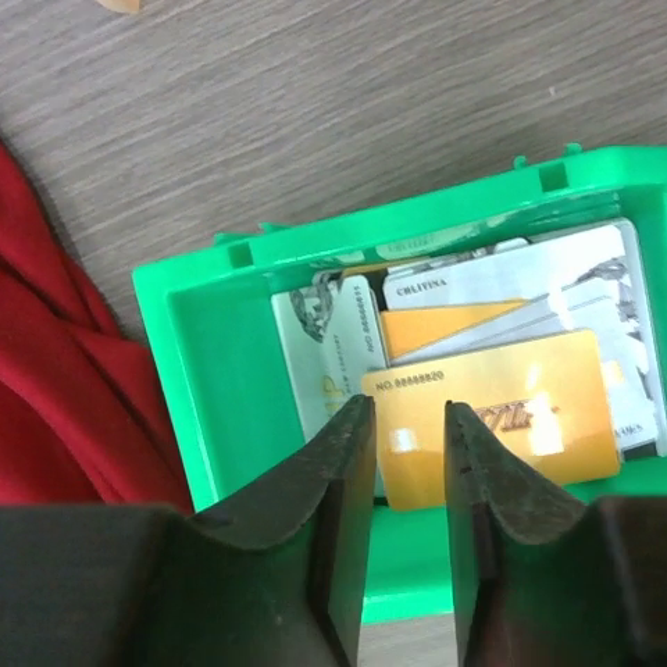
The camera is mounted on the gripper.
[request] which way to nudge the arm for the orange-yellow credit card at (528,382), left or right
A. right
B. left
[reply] A
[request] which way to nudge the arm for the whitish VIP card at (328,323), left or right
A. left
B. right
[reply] A
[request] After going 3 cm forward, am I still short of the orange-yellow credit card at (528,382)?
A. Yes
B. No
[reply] A
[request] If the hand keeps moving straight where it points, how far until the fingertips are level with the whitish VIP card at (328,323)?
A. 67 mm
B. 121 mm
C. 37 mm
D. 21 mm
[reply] A
